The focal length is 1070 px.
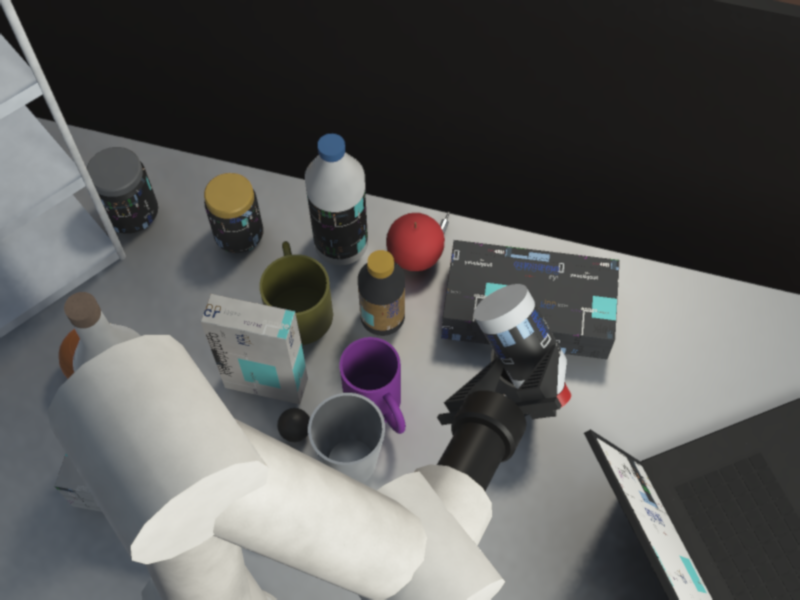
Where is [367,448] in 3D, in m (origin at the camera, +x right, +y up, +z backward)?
(-0.038, -0.172, -1.244)

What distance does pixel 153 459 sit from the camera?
598mm

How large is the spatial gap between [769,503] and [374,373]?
474 millimetres

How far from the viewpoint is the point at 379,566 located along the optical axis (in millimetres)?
734

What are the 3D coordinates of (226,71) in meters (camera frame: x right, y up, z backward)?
(-0.284, 0.374, -1.757)

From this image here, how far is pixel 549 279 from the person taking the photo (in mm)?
1290

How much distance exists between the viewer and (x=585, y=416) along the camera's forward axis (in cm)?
126.6

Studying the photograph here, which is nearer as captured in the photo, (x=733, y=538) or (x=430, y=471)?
(x=430, y=471)

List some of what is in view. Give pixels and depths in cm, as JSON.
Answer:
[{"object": "bottle", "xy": [337, 203], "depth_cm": 123.9}, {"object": "box", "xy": [256, 348], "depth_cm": 115.7}]

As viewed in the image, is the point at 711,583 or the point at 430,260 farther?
the point at 430,260

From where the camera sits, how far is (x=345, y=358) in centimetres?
120.7

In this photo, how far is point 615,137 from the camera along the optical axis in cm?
163.2

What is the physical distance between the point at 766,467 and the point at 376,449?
1.483 feet

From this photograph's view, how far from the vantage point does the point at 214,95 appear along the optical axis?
1826 millimetres

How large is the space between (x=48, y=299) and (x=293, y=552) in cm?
75.1

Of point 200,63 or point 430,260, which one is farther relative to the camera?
point 200,63

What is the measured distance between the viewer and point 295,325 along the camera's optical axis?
1.153 metres

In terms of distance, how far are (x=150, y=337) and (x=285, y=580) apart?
60.4cm
